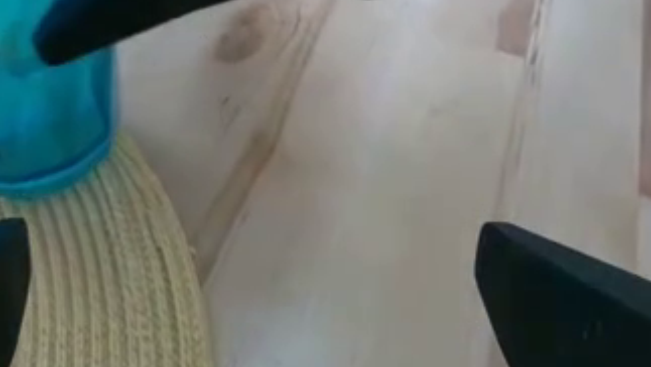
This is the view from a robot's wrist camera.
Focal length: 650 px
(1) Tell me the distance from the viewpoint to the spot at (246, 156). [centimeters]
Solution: 24.0
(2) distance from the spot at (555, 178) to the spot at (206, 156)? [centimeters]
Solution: 12.6
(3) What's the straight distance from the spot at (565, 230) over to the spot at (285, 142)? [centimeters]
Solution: 10.0
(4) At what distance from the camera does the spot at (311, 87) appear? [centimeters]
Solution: 26.5
